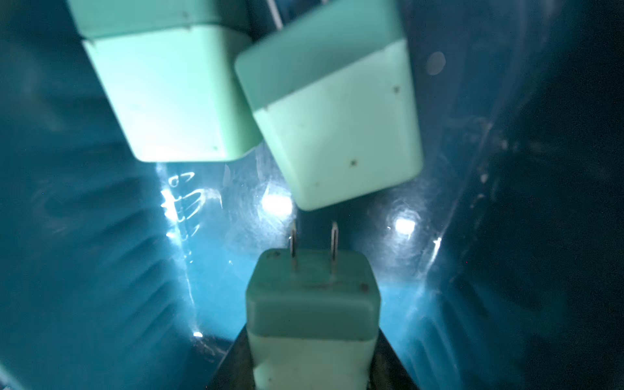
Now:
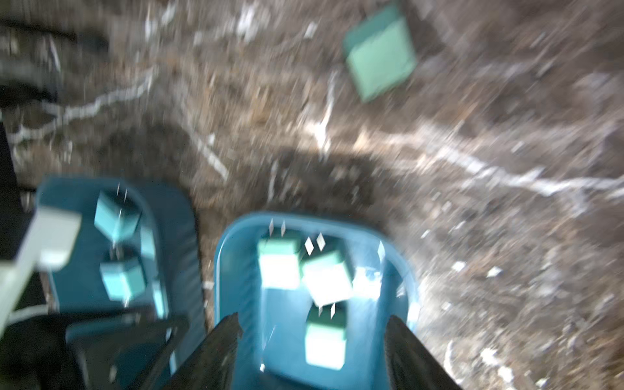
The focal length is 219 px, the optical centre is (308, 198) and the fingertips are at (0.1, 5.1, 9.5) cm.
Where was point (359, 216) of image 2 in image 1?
out of view
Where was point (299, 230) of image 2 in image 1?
out of view
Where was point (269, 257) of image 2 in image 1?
[118, 48]
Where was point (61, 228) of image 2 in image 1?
out of view
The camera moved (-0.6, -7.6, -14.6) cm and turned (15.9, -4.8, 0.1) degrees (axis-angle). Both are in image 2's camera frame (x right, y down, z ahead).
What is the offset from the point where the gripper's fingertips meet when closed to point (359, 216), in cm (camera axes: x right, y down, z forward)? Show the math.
Same point in image 1: out of view, so can't triangulate
Estimated depth ≈ 21.8 cm
Right of the camera = (x − centre x) × depth / focal length = (359 − 308) × 21.8 / 219 = 5.1 cm
Down from the camera = (y − centre y) × depth / focal length = (216 − 198) × 21.8 / 219 = 1.8 cm
Offset = (right, down, depth) − fingertips = (5.1, 1.8, 21.8) − (0.1, 5.1, 9.5) = (5.0, -3.3, 12.3) cm
If I closed now, would that point be between the fingertips? no
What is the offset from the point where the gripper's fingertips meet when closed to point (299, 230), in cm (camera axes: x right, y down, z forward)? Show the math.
Same point in image 1: out of view, so can't triangulate
Estimated depth ≈ 22.8 cm
Right of the camera ≈ -1.0 cm
Down from the camera ≈ 3.1 cm
Offset = (right, down, depth) − fingertips = (-1.0, 3.1, 22.8) − (0.1, 5.1, 9.5) = (-1.1, -2.0, 13.3) cm
If I closed now, would that point be between the fingertips? no
